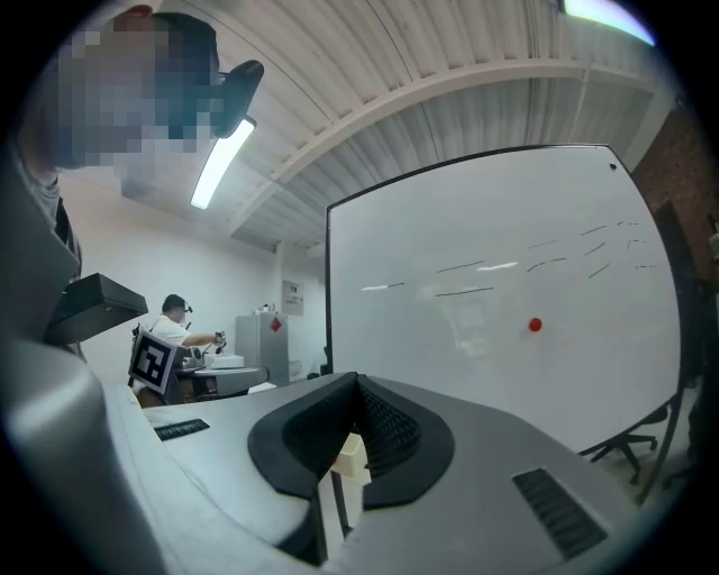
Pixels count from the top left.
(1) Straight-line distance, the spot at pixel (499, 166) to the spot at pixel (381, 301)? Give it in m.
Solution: Close to 0.62 m.
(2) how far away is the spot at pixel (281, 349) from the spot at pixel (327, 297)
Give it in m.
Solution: Around 2.36 m.
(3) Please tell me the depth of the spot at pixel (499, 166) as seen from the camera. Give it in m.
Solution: 0.40 m or so.
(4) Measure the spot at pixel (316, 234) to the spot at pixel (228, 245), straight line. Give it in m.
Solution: I get 1.69 m.
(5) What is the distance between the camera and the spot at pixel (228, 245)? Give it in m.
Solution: The camera is 2.58 m from the spot at pixel (228, 245).
